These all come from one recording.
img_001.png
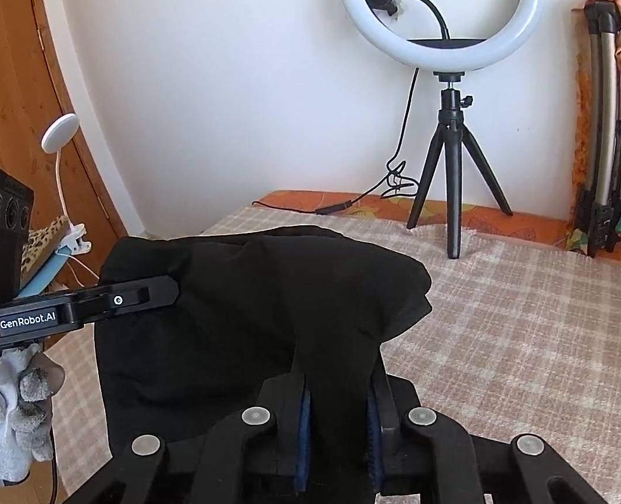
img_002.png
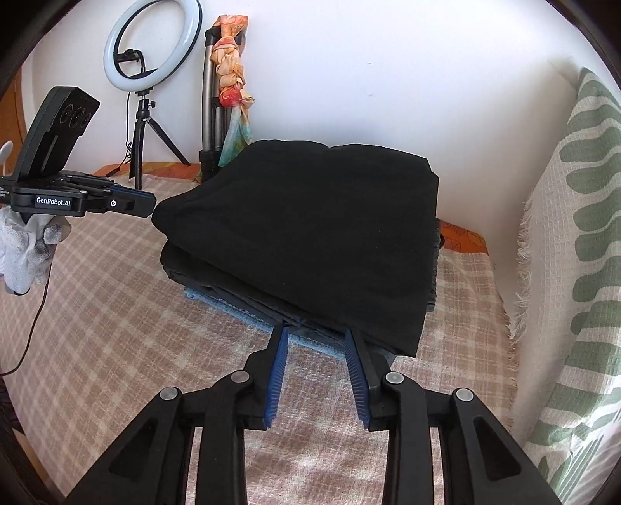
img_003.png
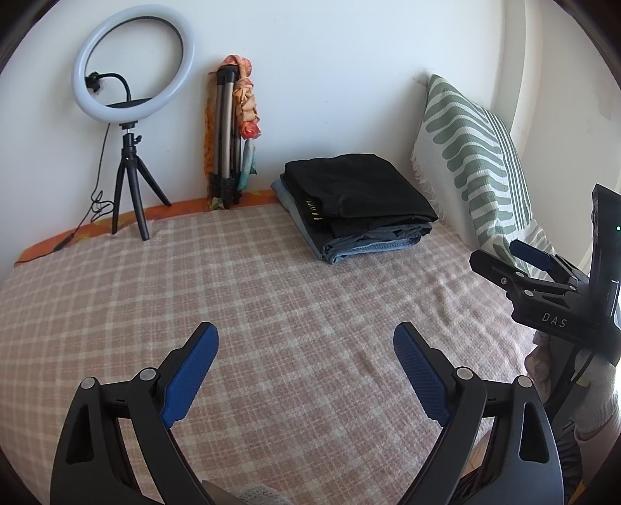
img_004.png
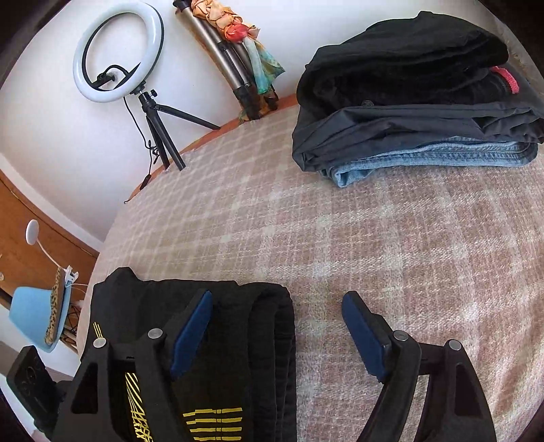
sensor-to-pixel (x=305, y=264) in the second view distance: 15.2 cm.
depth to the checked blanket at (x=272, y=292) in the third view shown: 32.2 cm.
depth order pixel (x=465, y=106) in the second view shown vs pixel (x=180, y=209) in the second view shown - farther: Pixel (x=465, y=106) in the second view shown.
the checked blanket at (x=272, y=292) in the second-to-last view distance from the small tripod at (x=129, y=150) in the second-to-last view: 36.2 cm.
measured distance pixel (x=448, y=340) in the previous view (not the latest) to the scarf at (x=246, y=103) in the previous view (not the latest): 51.2 cm.
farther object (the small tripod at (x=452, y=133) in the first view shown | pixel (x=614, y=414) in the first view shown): The small tripod at (x=452, y=133) in the first view shown.
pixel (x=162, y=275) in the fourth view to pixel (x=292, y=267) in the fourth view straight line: 17.0 cm.
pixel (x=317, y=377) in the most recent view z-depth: 9.7 cm.
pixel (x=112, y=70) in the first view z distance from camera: 105.5 cm.
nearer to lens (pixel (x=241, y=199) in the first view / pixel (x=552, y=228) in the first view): Pixel (x=552, y=228) in the first view.
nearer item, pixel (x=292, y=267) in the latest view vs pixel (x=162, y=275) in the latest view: Pixel (x=292, y=267) in the latest view.
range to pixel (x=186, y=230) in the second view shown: 16.9 cm.
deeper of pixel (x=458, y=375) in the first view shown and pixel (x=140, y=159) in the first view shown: Pixel (x=140, y=159) in the first view shown.
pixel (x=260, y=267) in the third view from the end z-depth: 15.0 cm.
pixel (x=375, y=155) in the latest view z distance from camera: 12.3 cm.
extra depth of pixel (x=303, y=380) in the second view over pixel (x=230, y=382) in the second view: 11.9 cm.
